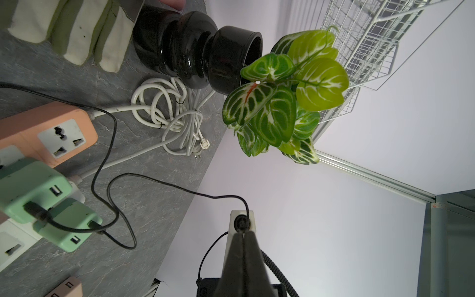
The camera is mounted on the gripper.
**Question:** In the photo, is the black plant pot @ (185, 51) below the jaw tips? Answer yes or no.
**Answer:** no

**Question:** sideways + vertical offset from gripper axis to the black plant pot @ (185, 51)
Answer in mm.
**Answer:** 75 mm left / 94 mm up

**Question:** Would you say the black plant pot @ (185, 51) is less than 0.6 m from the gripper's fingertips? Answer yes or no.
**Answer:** yes

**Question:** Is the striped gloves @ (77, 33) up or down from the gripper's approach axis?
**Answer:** up

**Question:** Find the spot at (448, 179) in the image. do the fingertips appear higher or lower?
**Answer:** lower

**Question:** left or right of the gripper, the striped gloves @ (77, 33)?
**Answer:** left

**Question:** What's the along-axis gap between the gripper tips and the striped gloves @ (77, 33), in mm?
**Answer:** 150 mm

